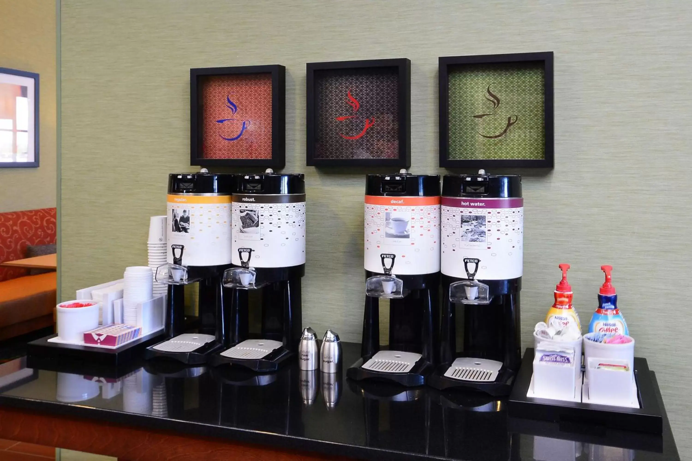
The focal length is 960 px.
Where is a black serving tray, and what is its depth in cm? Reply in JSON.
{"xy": [590, 411], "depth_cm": 236.1}
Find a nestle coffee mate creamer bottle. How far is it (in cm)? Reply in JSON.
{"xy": [563, 302], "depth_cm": 262.8}
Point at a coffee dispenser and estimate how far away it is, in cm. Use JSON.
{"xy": [479, 282], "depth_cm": 258.7}
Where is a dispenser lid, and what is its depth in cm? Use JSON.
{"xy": [481, 186], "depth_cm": 261.1}
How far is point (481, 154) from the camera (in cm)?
290.4
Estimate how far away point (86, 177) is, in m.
3.416
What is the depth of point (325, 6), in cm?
306.4
